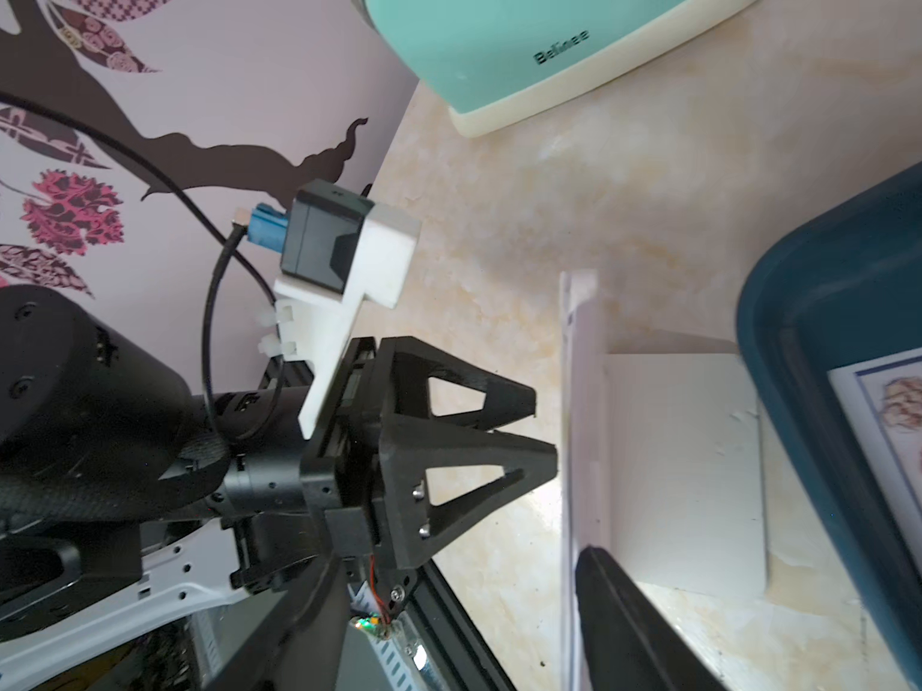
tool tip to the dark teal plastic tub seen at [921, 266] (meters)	0.30
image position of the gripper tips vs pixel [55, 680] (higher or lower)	higher
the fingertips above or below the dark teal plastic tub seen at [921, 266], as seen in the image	below
